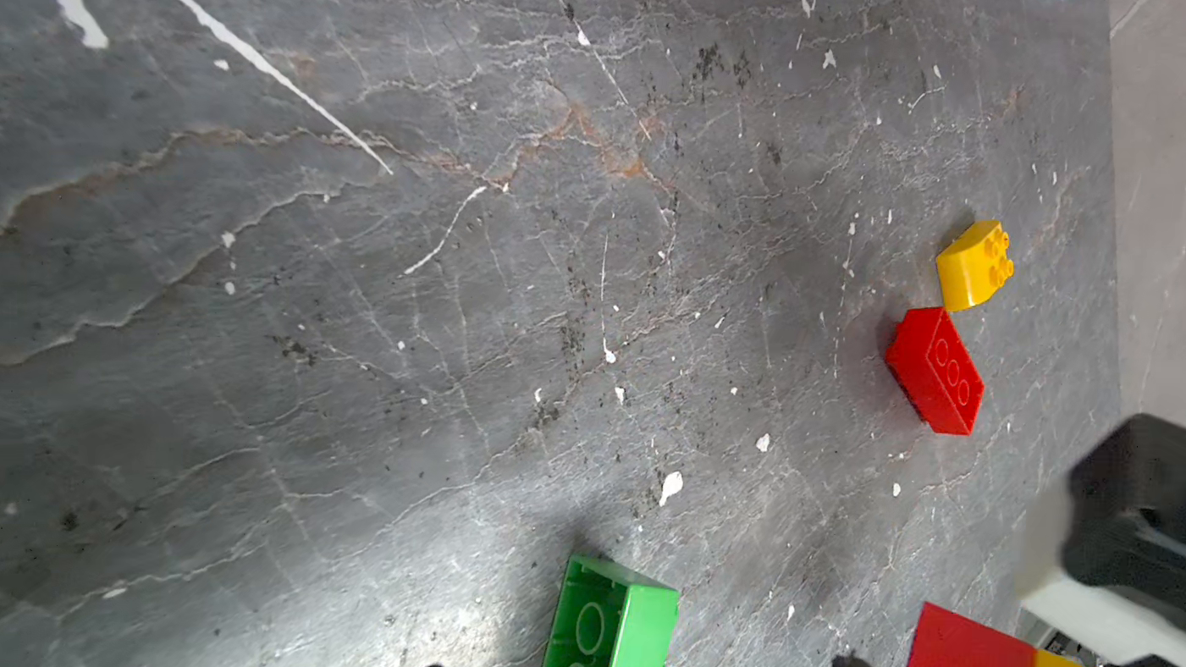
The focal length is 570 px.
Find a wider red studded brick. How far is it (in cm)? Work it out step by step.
Location: (931, 363)
Edges: (906, 316), (966, 434)
Span in the image = sqrt((966 - 906)^2 + (434 - 316)^2) = 132 px
Physical span ≈ 7.0 cm
Distance from the camera = focal length * physical span / span in the image = 570 * 7.0 / 132 = 30.2 cm
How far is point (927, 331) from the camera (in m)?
0.281
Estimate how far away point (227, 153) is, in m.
0.123
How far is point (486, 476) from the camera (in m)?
0.159
